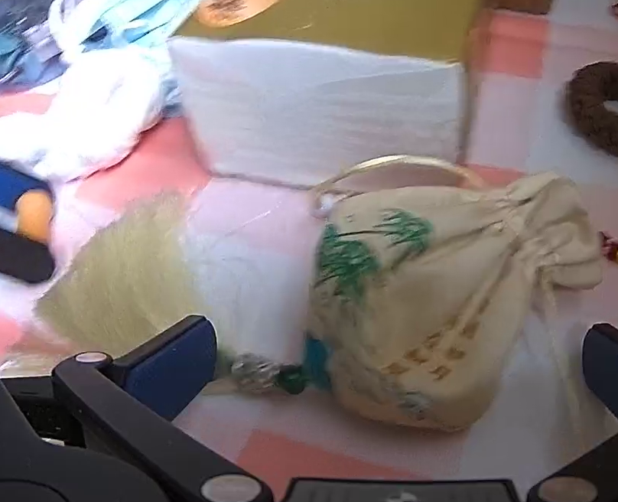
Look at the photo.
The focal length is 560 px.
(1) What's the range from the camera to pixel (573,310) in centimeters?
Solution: 15.5 cm.
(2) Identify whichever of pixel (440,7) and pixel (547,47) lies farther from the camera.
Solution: Pixel (547,47).
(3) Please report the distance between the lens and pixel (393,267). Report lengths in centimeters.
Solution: 13.6 cm.
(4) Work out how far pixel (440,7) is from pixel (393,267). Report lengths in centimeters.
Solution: 8.3 cm.
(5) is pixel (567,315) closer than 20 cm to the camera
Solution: Yes.
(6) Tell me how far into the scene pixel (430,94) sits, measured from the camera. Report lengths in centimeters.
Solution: 15.1 cm.
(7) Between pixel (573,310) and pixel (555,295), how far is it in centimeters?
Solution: 0.7 cm.
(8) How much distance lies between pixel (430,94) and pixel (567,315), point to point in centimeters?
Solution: 7.6 cm.
